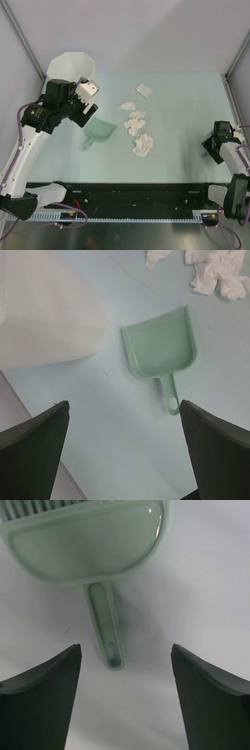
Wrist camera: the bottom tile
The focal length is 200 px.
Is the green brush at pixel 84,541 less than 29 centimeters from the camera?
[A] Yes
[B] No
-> [A] Yes
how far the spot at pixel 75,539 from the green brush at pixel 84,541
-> 0.7 centimeters
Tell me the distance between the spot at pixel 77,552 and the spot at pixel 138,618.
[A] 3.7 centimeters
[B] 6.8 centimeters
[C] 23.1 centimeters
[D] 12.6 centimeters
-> [B] 6.8 centimeters
